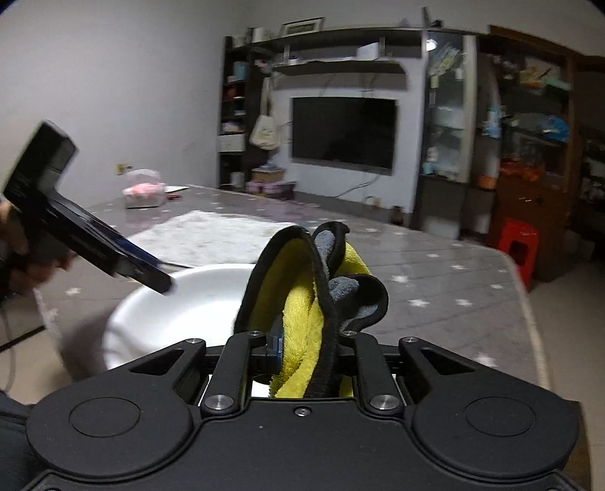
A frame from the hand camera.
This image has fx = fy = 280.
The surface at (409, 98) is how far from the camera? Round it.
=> 2.03 metres
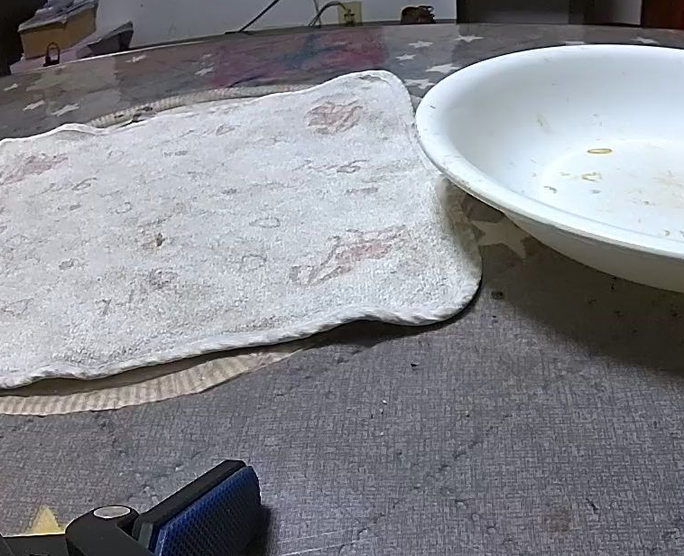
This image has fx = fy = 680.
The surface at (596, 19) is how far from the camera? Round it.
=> 2.09 metres
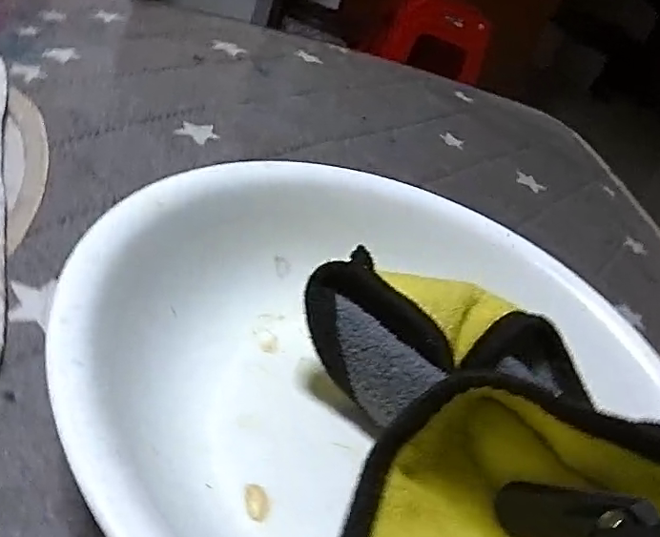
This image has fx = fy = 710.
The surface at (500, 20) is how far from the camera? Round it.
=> 2.38 metres
